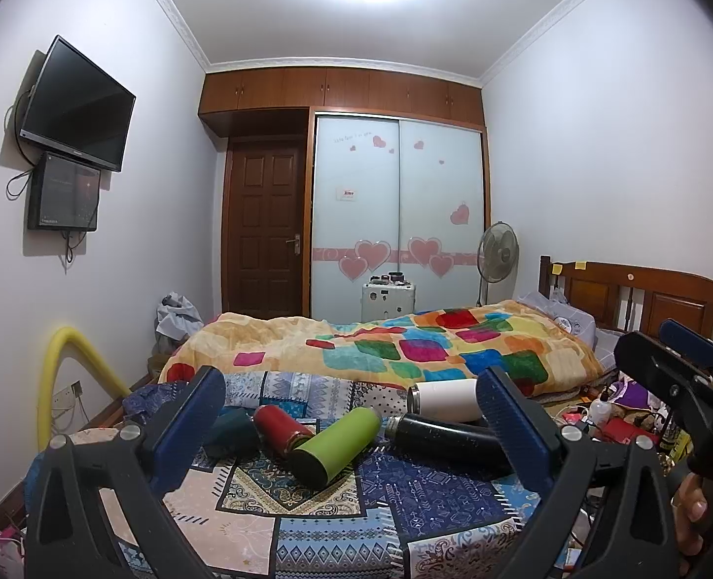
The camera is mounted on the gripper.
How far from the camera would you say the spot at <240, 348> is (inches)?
about 35.9 in
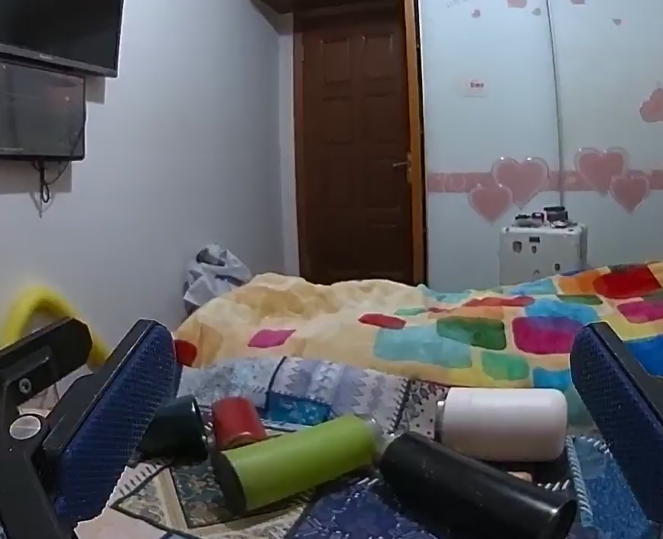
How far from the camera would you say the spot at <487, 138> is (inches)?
about 86.8 in
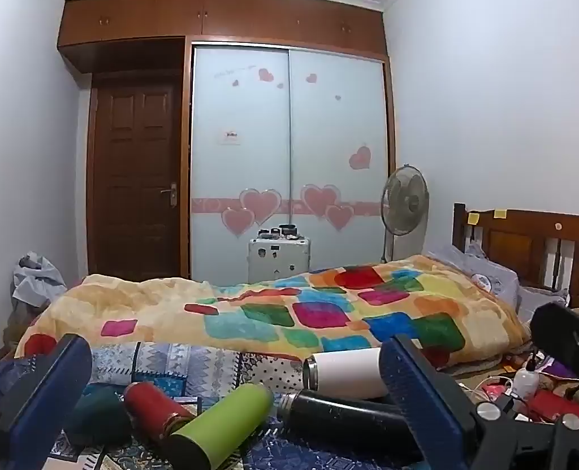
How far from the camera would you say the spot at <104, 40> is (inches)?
about 78.3 in
